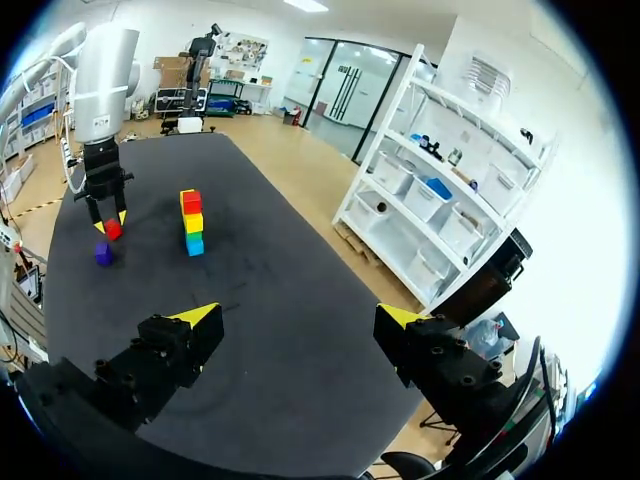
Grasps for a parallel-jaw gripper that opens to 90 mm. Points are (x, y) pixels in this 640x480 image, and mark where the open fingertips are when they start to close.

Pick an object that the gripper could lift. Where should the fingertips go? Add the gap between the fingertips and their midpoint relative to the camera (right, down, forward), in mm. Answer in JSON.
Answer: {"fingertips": [[177, 214], [205, 210]], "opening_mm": 54, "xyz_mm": [-201, -36, 333]}

